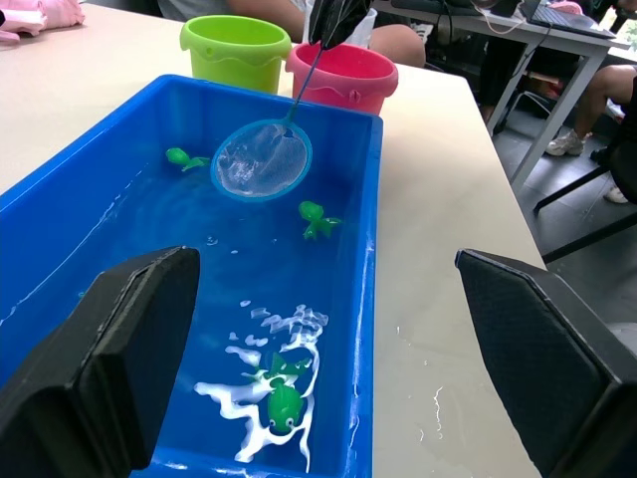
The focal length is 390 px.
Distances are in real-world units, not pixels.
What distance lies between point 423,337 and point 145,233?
0.676ft

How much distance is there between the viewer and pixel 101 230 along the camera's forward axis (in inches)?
10.43

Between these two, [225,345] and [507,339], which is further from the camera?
[225,345]

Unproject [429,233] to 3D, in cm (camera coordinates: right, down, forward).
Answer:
(10.2, -0.5, 35.1)

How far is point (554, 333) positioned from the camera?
6.5cm

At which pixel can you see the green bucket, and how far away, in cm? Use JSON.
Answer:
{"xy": [234, 50], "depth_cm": 36.2}

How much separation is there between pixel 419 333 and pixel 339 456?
5.38 inches

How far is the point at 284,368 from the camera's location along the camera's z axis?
0.706ft

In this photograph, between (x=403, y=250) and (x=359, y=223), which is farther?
(x=403, y=250)

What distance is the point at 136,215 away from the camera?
293 millimetres

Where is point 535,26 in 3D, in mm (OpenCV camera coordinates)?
(563, -542, 983)

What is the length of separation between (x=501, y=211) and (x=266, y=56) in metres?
0.283

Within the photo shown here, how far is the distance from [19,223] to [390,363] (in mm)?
218

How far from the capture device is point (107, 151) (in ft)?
0.873

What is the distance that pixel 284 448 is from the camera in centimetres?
18.6

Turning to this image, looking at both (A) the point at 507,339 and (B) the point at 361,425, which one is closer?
(A) the point at 507,339

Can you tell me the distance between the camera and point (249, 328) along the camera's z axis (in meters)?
0.232

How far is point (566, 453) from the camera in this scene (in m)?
0.064
